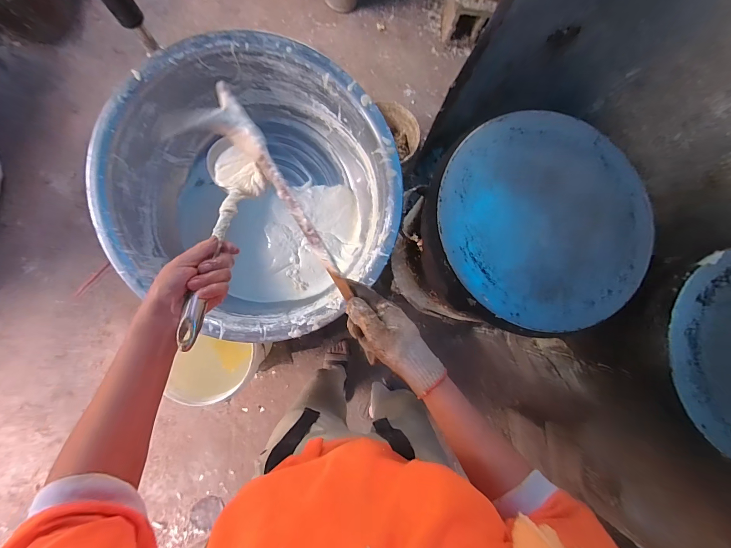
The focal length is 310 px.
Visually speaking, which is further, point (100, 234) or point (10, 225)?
point (10, 225)

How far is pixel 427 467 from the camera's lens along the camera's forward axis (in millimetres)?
335

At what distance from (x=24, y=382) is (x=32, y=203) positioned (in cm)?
66.9

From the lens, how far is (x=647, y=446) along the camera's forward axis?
671mm

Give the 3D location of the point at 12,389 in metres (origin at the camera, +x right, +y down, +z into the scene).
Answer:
(-1.225, 0.403, 1.094)

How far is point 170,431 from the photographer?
1.250 meters

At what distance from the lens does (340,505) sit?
262 millimetres

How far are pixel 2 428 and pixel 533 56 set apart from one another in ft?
6.807

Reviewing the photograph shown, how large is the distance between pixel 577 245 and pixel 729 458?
410mm

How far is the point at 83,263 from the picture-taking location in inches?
47.82

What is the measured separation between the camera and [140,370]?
13.22 inches

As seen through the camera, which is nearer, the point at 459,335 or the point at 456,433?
the point at 456,433

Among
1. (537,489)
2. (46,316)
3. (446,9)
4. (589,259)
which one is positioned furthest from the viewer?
(446,9)

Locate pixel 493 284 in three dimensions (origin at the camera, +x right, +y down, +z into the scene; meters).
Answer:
(0.206, 0.016, 0.505)

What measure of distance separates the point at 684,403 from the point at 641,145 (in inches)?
32.79

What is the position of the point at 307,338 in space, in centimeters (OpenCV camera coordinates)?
(-20.0, 22.4, 109.3)

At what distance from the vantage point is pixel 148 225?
25.75 inches

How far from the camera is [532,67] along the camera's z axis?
88.1 centimetres

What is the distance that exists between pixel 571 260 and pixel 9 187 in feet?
6.403

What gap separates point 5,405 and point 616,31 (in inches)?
85.25

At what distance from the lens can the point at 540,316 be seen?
1.658ft

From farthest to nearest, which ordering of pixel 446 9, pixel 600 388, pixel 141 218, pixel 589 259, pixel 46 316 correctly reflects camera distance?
pixel 446 9, pixel 46 316, pixel 600 388, pixel 141 218, pixel 589 259

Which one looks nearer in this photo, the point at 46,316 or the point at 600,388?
the point at 600,388
